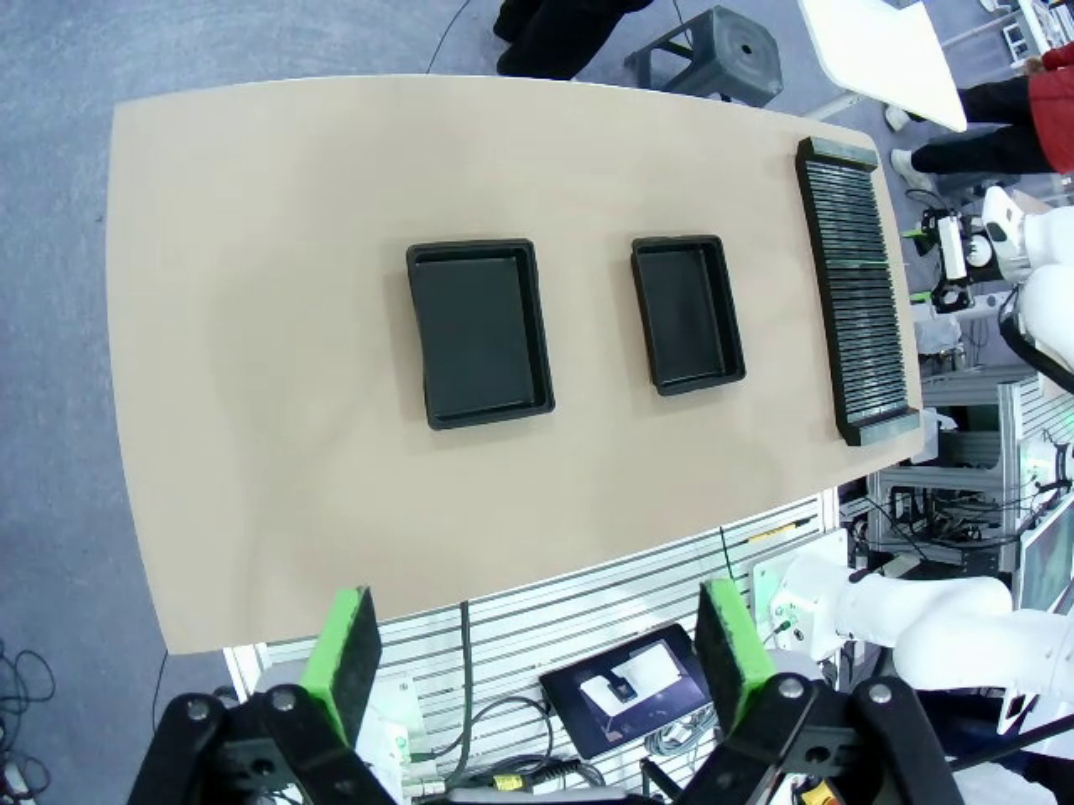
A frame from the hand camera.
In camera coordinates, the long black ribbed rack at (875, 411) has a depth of 86 centimeters.
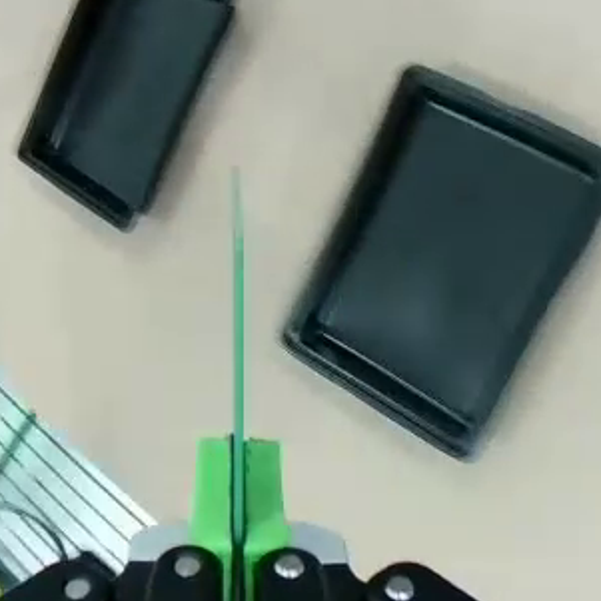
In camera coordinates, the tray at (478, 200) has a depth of 41 centimeters.
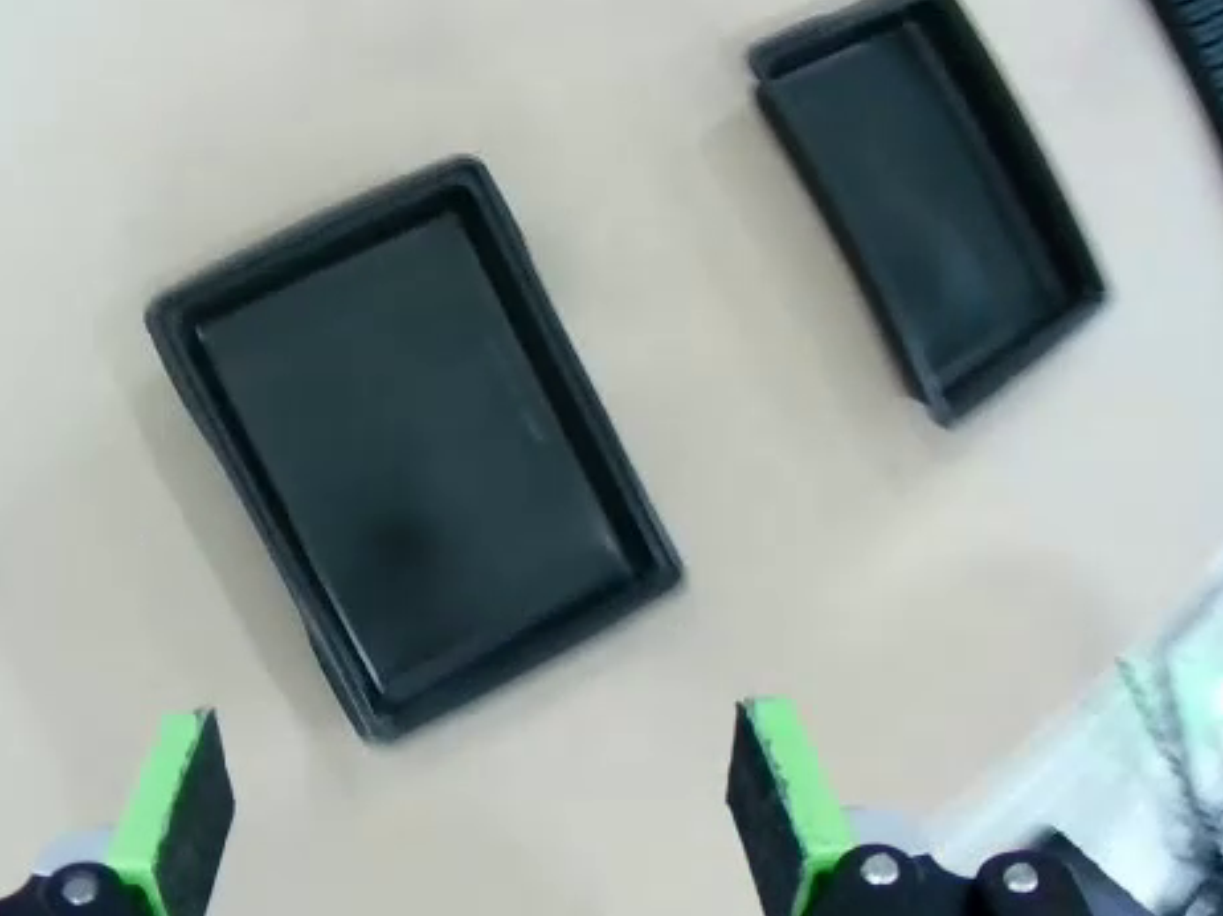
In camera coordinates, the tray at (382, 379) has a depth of 37 centimeters.
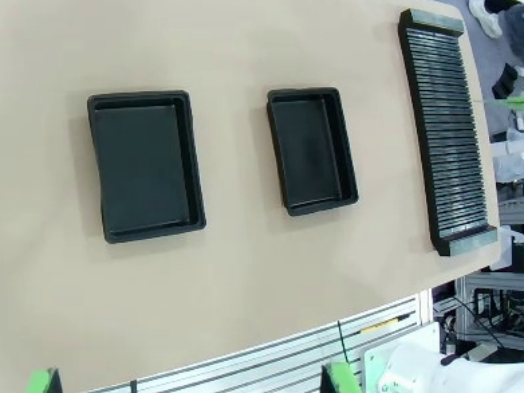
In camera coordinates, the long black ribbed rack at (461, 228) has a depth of 86 centimeters.
